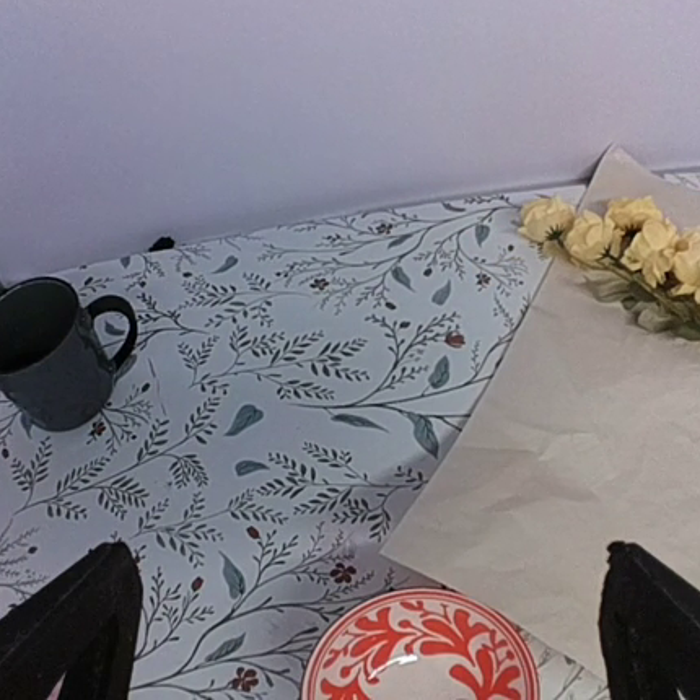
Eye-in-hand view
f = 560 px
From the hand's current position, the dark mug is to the left.
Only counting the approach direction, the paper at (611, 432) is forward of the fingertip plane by 23.0 cm.
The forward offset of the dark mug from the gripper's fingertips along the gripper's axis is 27.1 cm.
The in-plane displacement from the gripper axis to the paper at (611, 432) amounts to 17.5 cm to the right and 15.6 cm down.
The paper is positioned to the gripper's right.
